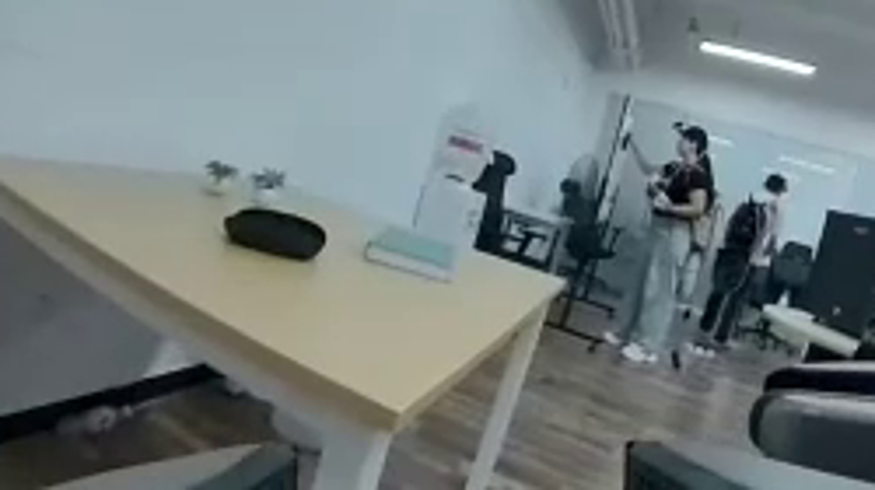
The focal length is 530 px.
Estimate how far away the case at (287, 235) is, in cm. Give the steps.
Physical size ≈ 16.8 cm
Edges: (224, 223), (324, 243)
Size in the image = √((324 - 224)² + (243 - 223)²) = 102 px
Depth = focal length · physical size / size in the image = 530 · 16.8 / 102 = 87.3 cm
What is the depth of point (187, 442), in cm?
137.3
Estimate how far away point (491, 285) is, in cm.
111.4
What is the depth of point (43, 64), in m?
0.96
